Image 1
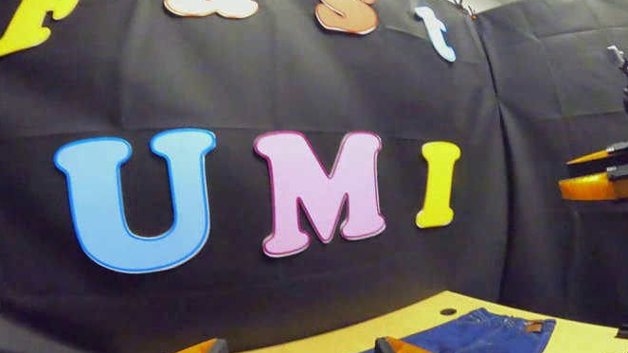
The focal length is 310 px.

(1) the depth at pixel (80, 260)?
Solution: 47.6 centimeters.
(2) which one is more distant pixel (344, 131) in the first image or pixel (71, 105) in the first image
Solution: Pixel (344, 131) in the first image.
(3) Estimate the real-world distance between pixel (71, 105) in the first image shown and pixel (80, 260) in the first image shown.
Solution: 37.6 centimeters.
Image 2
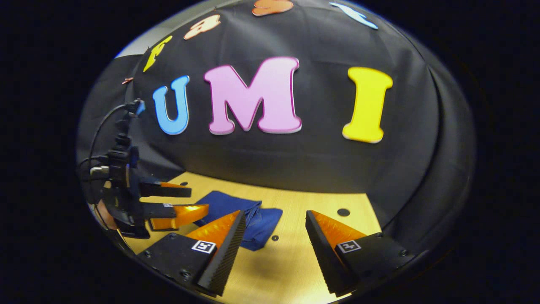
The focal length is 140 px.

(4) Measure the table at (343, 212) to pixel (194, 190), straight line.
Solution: 75.5 centimeters.
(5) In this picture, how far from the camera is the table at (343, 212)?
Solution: 44.9 centimeters.
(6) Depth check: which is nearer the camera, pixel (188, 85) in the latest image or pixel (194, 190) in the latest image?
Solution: Pixel (188, 85) in the latest image.
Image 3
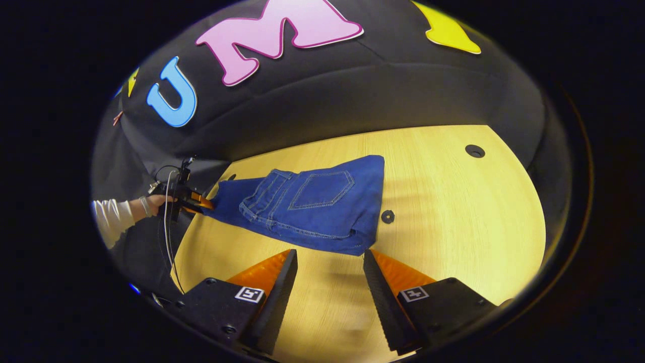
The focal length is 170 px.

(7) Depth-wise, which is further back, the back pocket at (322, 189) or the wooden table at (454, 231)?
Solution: The back pocket.
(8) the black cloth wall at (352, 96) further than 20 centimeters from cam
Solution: Yes.
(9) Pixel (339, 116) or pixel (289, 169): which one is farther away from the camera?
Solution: Pixel (289, 169).
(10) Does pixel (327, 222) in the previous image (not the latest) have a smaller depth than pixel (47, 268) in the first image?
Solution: Yes.
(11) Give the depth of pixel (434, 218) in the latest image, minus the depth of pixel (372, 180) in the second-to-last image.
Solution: -22.4 centimeters.
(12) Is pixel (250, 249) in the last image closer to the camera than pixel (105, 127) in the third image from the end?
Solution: Yes.
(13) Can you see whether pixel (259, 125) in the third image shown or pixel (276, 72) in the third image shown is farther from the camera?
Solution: Pixel (259, 125) in the third image shown.
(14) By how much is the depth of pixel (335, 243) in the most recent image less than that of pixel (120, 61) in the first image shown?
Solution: 26.6 centimeters.
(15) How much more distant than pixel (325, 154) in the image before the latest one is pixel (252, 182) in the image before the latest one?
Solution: 18.1 centimeters.
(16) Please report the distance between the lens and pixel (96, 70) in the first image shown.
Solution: 49.4 centimeters.
